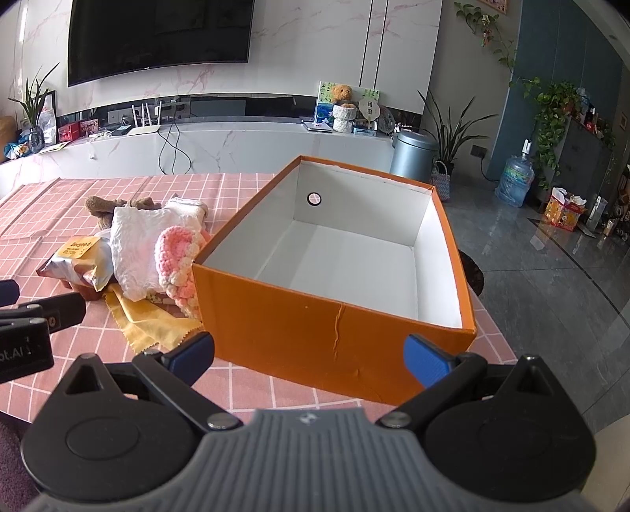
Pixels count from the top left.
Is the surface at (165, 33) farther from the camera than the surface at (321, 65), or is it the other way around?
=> Of the surface at (165, 33) and the surface at (321, 65), the more remote from the camera is the surface at (321, 65).
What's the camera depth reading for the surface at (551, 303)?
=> The distance between the lens and the surface at (551, 303) is 1050mm.
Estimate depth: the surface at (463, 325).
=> The estimated depth of the surface at (463, 325) from the camera is 195mm.
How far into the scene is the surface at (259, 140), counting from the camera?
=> From the lens, the surface at (259, 140) is about 1488mm away.
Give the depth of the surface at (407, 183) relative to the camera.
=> The distance between the lens and the surface at (407, 183) is 409mm.
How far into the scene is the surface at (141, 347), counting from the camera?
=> The distance between the lens and the surface at (141, 347) is 261mm.
